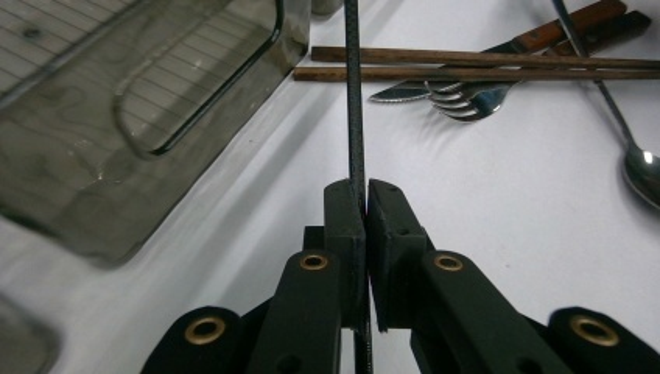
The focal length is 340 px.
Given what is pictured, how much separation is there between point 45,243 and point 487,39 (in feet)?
0.830

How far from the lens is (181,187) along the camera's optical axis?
13.6cm

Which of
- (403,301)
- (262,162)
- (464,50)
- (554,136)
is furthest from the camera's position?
(464,50)

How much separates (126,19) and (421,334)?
100 mm

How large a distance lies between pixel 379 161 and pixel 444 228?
4.2 centimetres

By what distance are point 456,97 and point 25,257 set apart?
0.204 m

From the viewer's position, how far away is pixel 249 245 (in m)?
0.135

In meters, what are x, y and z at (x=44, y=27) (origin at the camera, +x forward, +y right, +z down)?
(0.182, -0.155, -0.087)

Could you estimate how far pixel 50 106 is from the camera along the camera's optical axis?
0.073m

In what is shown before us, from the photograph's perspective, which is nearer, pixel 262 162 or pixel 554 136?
pixel 262 162

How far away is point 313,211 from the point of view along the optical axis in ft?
0.476

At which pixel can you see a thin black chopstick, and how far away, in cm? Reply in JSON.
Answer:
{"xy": [354, 94], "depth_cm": 11.0}

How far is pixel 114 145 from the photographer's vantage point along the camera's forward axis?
95 millimetres

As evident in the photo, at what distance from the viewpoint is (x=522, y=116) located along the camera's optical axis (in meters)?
0.184

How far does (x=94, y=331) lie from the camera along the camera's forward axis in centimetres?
11.6

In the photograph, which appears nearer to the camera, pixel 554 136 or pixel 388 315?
pixel 388 315

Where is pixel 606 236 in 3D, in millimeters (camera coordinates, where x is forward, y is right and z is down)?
(153, 126, 22)

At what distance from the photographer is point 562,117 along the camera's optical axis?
186 millimetres
